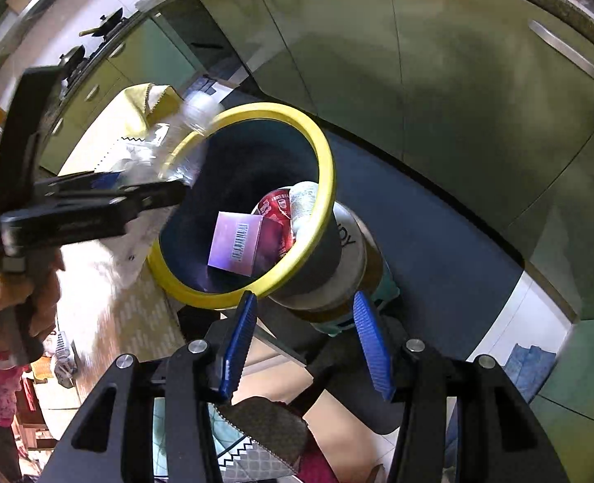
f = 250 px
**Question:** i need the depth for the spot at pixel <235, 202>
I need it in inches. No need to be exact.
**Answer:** Approximately 15 in.

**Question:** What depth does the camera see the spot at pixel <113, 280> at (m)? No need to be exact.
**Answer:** I'd estimate 0.21 m.

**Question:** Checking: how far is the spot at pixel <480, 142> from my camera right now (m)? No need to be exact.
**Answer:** Roughly 0.42 m from the viewpoint.

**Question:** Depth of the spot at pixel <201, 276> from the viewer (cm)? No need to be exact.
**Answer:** The depth is 30 cm.

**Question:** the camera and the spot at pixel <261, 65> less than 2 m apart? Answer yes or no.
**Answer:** Yes.

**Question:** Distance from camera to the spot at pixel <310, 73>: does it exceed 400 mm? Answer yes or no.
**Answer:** Yes.

